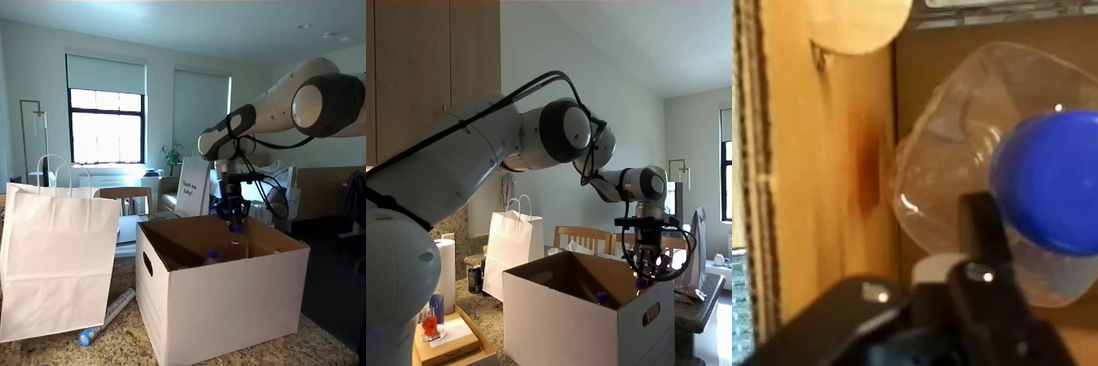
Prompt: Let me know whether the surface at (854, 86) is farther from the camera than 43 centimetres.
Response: no

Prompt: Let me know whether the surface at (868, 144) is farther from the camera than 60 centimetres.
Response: no

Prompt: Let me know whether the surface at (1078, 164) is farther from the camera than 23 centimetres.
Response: no

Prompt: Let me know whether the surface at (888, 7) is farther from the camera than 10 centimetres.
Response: yes

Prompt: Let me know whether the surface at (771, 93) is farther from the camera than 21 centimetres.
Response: no

